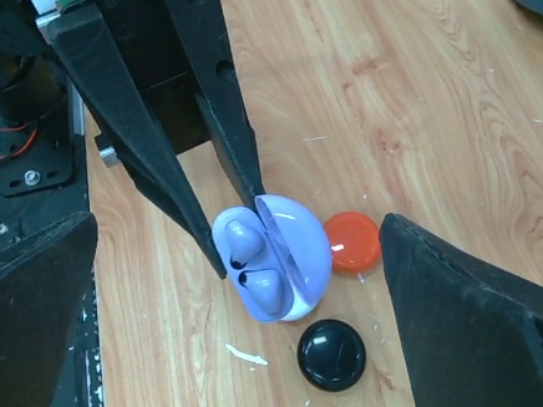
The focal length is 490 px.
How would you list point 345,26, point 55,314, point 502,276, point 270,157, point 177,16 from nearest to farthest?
point 502,276 → point 55,314 → point 177,16 → point 270,157 → point 345,26

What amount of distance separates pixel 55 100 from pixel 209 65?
0.313 metres

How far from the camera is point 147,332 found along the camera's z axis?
1.257ft

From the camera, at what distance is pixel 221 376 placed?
1.207ft

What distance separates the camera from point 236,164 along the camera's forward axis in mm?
206

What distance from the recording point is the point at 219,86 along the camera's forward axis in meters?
0.200

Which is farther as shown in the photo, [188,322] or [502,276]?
[188,322]

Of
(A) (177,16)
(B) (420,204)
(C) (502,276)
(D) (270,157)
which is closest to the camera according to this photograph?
(C) (502,276)

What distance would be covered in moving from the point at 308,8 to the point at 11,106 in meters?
0.311

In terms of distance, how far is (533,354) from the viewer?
72mm

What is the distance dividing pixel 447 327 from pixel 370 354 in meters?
0.280

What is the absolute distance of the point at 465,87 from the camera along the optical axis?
453mm

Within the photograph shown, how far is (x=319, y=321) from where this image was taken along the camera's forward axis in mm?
363

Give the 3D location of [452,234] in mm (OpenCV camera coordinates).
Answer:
(146, 25, 398)

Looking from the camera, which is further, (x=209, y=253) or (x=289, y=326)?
(x=289, y=326)

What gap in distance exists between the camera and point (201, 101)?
20.7cm

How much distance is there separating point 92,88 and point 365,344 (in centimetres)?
27.6

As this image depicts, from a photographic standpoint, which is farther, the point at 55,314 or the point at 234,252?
the point at 234,252

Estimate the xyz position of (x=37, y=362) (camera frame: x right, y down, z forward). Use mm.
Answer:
(-54, 37, 114)

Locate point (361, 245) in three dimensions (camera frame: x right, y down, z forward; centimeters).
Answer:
(6.9, 3.2, 37.9)

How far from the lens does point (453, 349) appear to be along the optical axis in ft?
0.328

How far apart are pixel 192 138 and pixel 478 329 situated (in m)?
0.188

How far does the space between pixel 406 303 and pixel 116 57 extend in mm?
136
